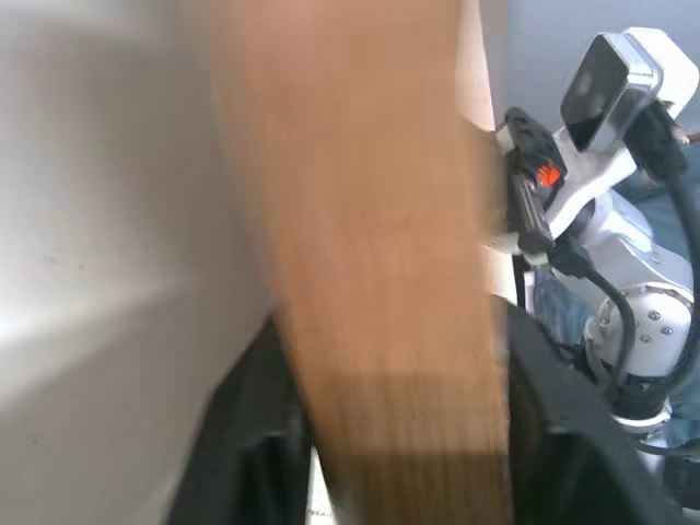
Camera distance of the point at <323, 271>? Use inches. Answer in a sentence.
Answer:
Measured from the camera, the point at <323, 271> is 2.4 inches away.
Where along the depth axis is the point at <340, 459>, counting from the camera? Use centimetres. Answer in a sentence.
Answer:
From the viewpoint of this photo, the point at <340, 459> is 6.5 centimetres away.
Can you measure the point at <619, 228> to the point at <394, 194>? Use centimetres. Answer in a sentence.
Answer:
A straight line from the point at <619, 228> to the point at <394, 194> would be 23.7 centimetres long.
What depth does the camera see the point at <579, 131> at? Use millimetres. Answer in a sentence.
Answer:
The depth of the point at <579, 131> is 196 millimetres.
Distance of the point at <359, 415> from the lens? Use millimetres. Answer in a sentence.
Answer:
The estimated depth of the point at <359, 415> from the camera is 62 millimetres.
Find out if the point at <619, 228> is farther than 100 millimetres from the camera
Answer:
Yes.
